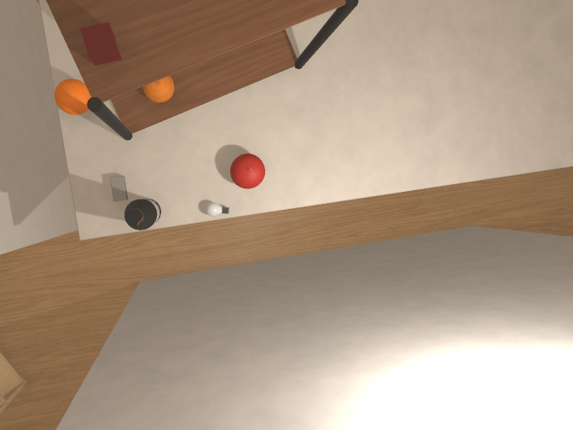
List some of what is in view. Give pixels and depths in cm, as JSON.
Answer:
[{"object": "bottle", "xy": [140, 215], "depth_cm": 67.9}, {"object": "bulb", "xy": [216, 209], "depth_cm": 90.7}, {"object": "block", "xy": [101, 43], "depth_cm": 53.6}]

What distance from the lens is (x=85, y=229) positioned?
2.860 feet

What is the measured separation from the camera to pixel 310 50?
850mm

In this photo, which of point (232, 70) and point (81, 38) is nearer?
point (81, 38)

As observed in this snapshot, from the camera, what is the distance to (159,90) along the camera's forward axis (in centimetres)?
83.3

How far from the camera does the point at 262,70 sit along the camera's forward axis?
3.084ft

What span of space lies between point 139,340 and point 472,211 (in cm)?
170.7

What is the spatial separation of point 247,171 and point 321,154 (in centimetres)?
20.7

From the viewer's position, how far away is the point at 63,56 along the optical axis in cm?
84.4

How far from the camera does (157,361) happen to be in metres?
0.85

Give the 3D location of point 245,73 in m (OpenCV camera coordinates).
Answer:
(-0.096, -0.322, 0.931)

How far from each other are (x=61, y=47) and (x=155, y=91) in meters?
0.23

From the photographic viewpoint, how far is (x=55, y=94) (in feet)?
2.61

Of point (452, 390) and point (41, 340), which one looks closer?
point (452, 390)

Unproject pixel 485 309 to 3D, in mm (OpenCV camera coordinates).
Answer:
(436, 208, 952)

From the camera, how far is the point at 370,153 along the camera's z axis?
3.341 ft

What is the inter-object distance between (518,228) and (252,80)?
1758mm

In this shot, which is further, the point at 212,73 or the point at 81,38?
the point at 212,73
